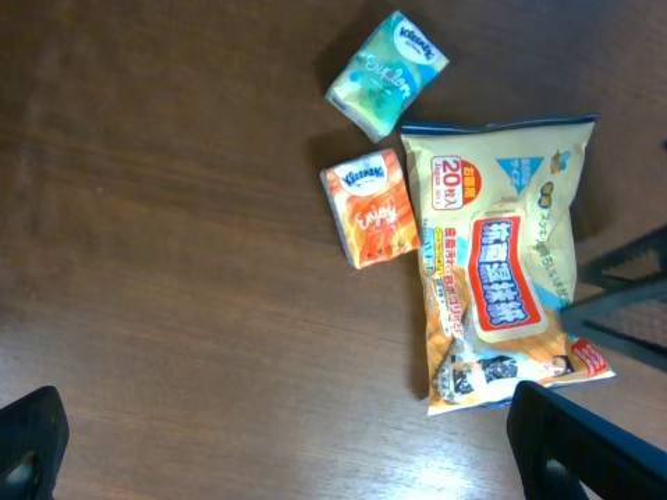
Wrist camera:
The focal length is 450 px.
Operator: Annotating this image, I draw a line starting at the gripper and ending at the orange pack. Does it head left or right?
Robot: right
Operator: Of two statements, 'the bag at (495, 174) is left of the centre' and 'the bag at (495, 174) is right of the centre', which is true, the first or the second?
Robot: the second
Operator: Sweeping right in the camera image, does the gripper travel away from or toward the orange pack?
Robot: toward
